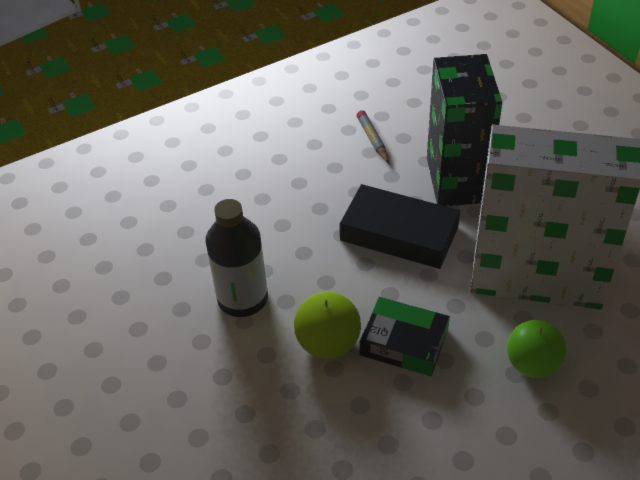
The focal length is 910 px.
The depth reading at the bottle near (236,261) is 0.995 m.
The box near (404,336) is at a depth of 1.007 m.
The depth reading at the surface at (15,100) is 2.484 m.
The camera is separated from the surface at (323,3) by 2.738 m.
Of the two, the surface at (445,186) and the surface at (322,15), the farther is the surface at (322,15).
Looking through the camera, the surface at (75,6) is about 2.744 m away.
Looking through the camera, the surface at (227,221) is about 0.969 m away.
